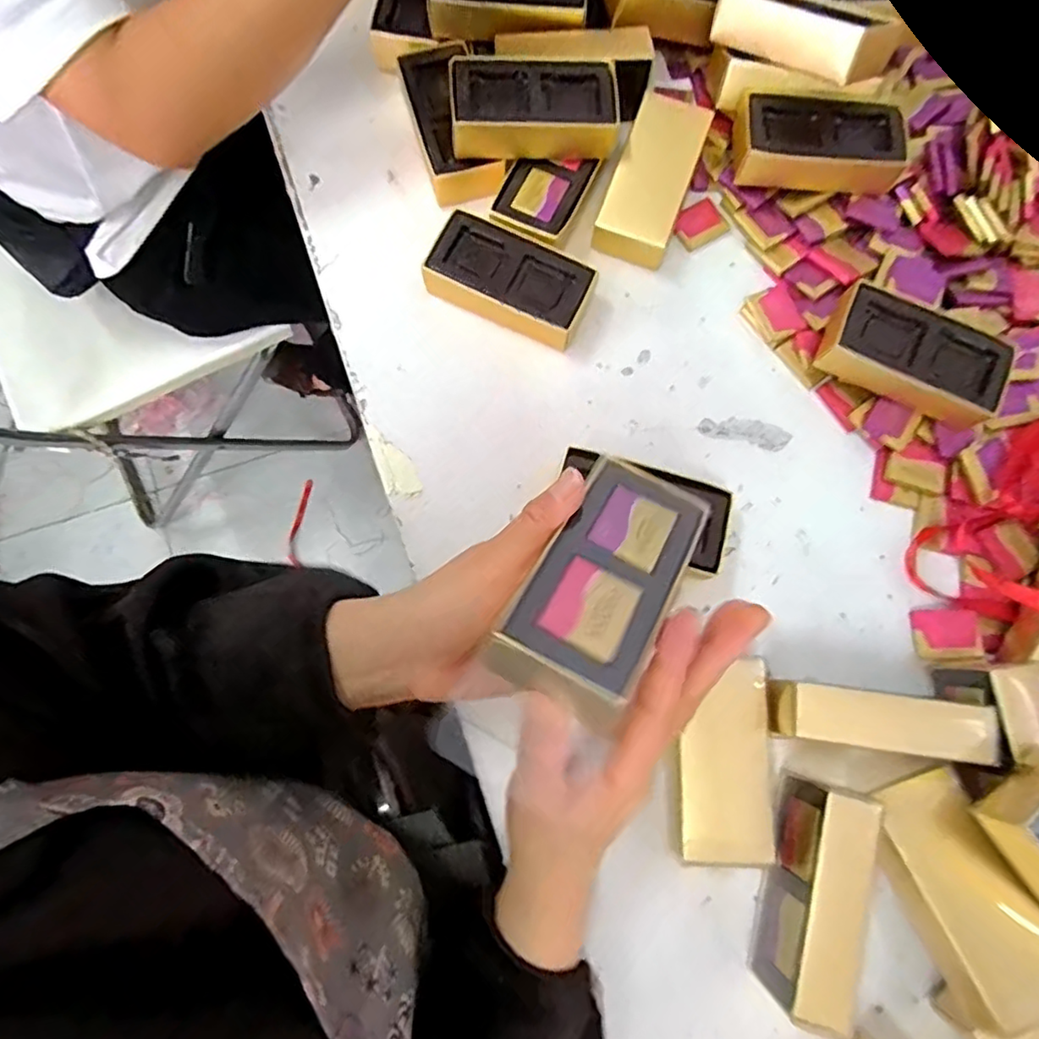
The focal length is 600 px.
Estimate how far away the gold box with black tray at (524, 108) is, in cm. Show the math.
Opposite edges: (451, 107), (620, 111)
Physical size ≈ 12.0 cm
Apparent size = √((620 − 451)² + (111 − 107)²) = 169 px
Distance from the camera = focal length × physical size ÷ apparent size = 600 × 12.0 ÷ 169 = 42.6 cm
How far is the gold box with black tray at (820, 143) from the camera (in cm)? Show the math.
Opposite edges: (733, 139), (907, 147)
Physical size ≈ 12.9 cm
Apparent size = √((907 − 733)² + (147 − 139)²) = 174 px
Distance from the camera = focal length × physical size ÷ apparent size = 600 × 12.9 ÷ 174 = 44.5 cm
